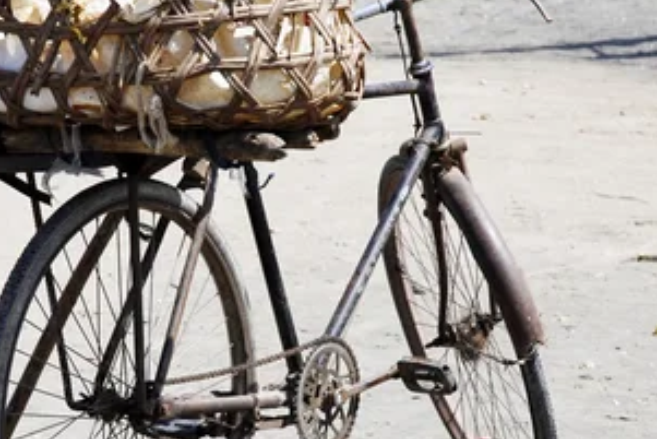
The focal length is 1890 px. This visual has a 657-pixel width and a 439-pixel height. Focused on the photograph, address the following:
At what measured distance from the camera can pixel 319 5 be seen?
3.72 m

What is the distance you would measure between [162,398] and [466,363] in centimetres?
124

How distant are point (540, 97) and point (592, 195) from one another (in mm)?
2101

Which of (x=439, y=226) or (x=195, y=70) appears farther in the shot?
(x=439, y=226)

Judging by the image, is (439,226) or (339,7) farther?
(439,226)

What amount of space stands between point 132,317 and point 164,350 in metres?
0.28

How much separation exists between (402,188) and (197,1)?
105cm

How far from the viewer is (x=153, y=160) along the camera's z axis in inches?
154

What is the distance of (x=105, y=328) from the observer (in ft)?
19.1

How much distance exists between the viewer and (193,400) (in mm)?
3985

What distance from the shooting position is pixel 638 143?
9.02 meters

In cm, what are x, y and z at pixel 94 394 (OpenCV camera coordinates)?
(-49, 37, 394)

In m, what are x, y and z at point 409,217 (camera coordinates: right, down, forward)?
(0.21, -0.01, 4.96)

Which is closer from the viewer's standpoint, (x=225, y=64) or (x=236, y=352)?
(x=225, y=64)

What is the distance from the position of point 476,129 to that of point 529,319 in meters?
4.66

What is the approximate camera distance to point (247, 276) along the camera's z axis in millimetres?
6739

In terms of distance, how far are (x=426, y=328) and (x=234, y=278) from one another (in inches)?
34.1

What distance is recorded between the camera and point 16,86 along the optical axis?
3533 mm

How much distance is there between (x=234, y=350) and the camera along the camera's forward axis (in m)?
4.40

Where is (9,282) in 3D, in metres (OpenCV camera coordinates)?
(-0.62, 0.12, 3.66)

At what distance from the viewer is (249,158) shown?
3.75 metres
